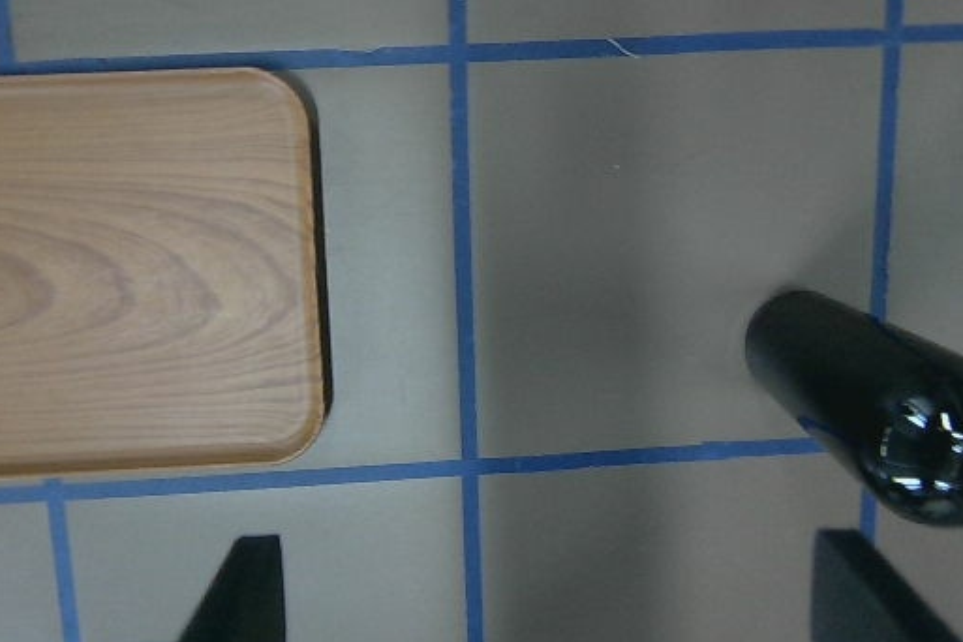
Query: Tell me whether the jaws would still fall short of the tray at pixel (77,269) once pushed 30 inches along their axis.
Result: no
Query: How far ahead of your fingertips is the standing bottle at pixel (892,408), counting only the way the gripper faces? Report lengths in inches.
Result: 7.7 inches
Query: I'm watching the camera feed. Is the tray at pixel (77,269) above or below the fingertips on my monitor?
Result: above
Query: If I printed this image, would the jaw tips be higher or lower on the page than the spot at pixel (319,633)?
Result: higher
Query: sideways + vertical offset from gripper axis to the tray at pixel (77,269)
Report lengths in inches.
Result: left by 9.2 inches; up by 0.3 inches
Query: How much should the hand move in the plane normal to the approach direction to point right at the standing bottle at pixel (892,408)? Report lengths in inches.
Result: right by 6.3 inches; down by 1.3 inches
